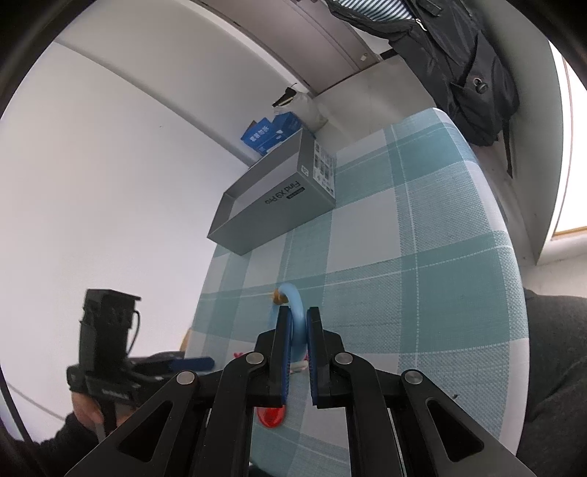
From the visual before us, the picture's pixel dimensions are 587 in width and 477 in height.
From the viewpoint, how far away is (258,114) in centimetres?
147.6

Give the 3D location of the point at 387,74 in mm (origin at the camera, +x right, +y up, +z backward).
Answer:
(673, 1388, -1233)

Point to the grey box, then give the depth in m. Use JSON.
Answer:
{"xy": [271, 217], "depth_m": 0.261}

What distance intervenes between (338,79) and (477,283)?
2.496 meters

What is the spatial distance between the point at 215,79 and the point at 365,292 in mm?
1823

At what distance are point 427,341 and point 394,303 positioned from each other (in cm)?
3.8

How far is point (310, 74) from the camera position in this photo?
5.906 ft

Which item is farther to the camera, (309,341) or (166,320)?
(166,320)

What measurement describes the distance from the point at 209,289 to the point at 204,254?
0.776 m

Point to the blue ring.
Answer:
(296, 308)

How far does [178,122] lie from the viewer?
100.2 centimetres

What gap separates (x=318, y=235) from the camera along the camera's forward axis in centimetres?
24.2

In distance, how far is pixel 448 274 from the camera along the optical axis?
0.414 feet

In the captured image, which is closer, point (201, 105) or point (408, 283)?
point (408, 283)

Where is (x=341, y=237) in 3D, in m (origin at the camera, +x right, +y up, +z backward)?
(0.039, 0.016, -0.215)

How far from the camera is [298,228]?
27.2 centimetres

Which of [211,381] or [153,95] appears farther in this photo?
[153,95]

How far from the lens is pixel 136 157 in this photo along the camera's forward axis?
0.831 metres

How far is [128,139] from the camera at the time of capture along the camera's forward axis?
0.792 meters
